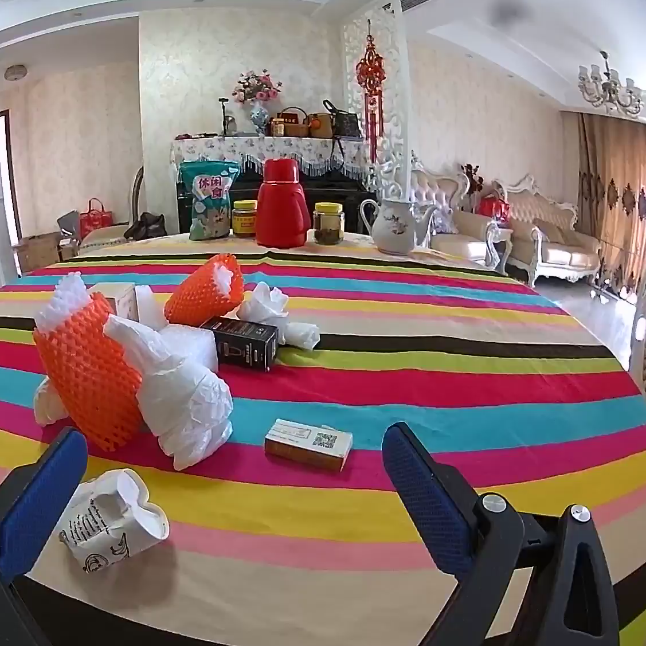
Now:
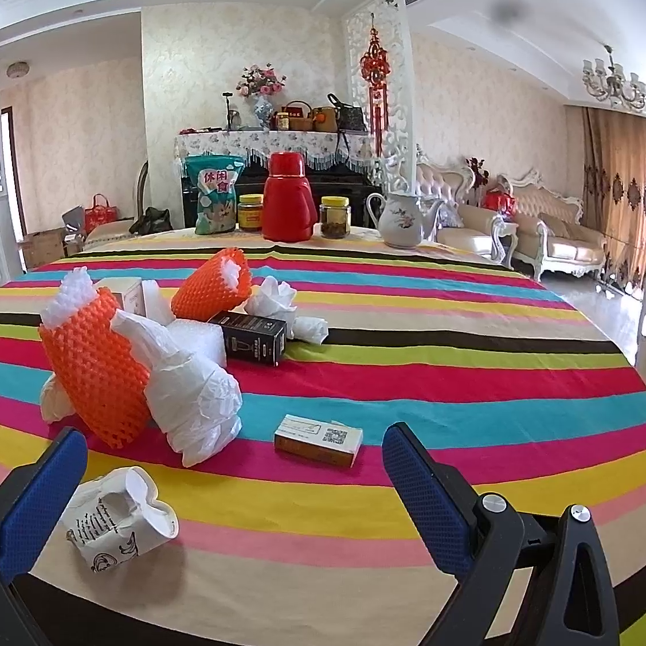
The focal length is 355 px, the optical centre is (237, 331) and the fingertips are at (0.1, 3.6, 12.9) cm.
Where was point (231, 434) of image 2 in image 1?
[222, 438]
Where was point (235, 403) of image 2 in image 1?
[226, 407]
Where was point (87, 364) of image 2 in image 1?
[80, 367]
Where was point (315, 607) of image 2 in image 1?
[307, 608]
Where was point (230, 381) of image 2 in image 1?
[221, 386]
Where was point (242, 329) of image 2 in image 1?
[234, 334]
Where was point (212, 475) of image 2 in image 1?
[204, 478]
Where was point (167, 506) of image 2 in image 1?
[158, 508]
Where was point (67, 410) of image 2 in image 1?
[60, 413]
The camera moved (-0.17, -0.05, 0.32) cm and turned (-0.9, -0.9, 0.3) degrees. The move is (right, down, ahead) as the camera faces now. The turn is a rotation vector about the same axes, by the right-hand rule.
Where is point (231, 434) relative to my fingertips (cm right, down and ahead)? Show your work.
Same point in image 1: (222, 438)
Lens distortion: small
With the camera's turn undone = (222, 438) rotated by (0.9, 0.9, -0.3) degrees = (228, 432)
Disparity in x = 228 − 231 = -3 px, too small to triangulate
Depth by eye ≈ 27.9 cm
Right of the camera ≈ -0.4 cm
Down from the camera ≈ 8.3 cm
From the fingertips = (right, down, depth) − fingertips = (-0.4, 8.3, 27.9) − (0.1, 3.6, 12.9) = (-0.5, 4.7, 15.0) cm
Would closing now pinch that exact spot? no
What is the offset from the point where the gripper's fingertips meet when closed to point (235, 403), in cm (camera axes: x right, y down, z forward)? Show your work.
Same point in image 1: (226, 407)
Lens distortion: small
With the camera's turn undone = (226, 407) rotated by (0.9, 0.9, -0.3) degrees = (232, 401)
Disparity in x = 232 − 235 = -3 px, too small to triangulate
Depth by eye ≈ 27.6 cm
Right of the camera = (x − centre x) × depth / focal length = (235 − 237) × 27.6 / 355 = -0.2 cm
Down from the camera = (y − centre y) × depth / focal length = (403 − 331) × 27.6 / 355 = 5.6 cm
From the fingertips = (right, down, depth) − fingertips = (-0.2, 5.6, 27.6) − (0.1, 3.6, 12.9) = (-0.3, 2.0, 14.7) cm
Would closing now pinch that exact spot? no
